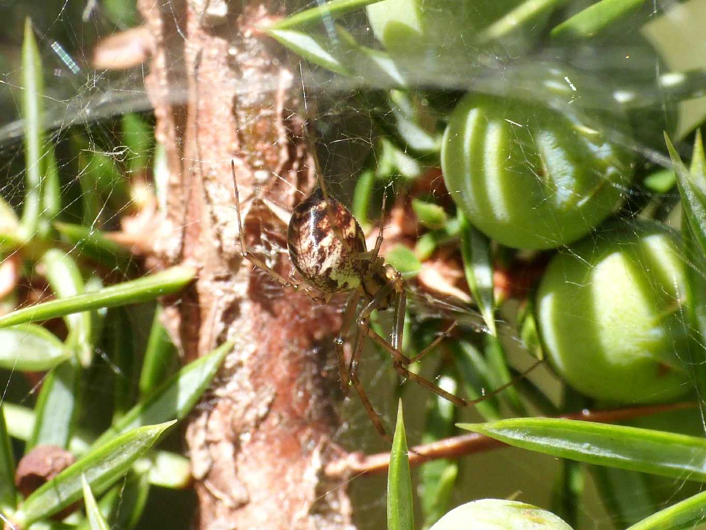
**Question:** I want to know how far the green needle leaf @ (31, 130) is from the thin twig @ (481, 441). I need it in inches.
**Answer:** About 0.8 inches

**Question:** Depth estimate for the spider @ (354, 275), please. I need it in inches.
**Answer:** About 1.4 inches

